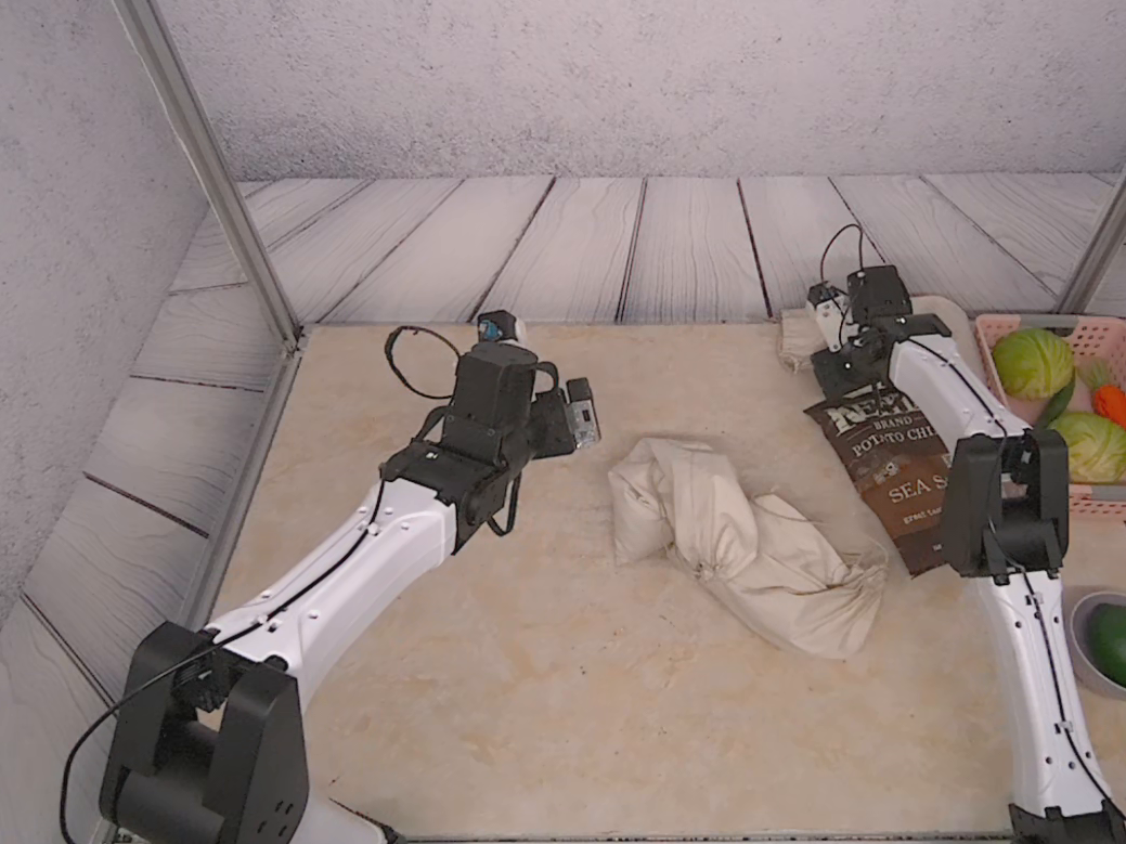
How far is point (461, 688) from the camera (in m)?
0.886
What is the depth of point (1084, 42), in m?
0.948
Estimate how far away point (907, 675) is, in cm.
89.1
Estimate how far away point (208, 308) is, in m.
1.067
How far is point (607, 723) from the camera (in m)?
0.865
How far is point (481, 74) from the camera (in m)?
0.977
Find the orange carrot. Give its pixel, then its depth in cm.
(1111, 401), 110.1 cm
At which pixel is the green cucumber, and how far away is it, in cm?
(1057, 403), 111.7 cm
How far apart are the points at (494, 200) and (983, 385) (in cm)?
70.0
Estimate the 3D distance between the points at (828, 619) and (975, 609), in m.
0.175
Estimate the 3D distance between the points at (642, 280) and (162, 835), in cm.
91.3
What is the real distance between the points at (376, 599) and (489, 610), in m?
0.431
